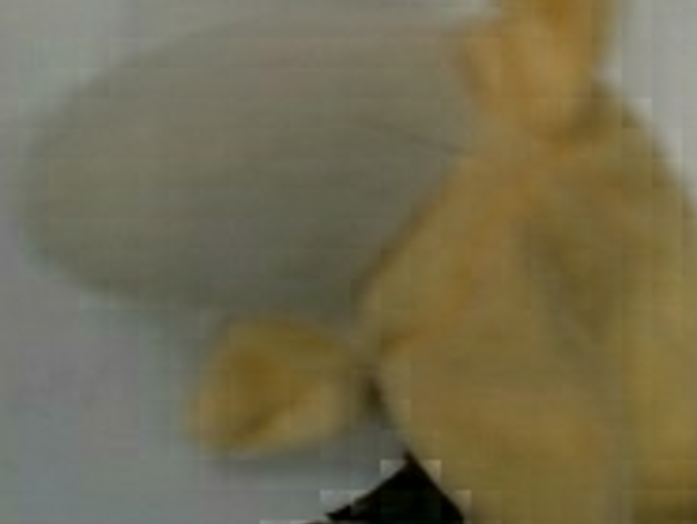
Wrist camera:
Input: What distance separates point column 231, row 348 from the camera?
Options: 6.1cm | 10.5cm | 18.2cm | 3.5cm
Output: 18.2cm
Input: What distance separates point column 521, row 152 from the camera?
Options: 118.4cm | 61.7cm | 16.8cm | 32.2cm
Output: 16.8cm
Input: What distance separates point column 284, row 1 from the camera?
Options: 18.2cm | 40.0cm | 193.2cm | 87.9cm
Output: 18.2cm
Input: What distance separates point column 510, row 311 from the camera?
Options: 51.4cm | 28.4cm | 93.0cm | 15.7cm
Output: 15.7cm
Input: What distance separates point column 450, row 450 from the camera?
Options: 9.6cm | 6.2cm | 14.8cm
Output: 14.8cm
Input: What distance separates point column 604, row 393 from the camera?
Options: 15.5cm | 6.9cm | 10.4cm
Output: 15.5cm
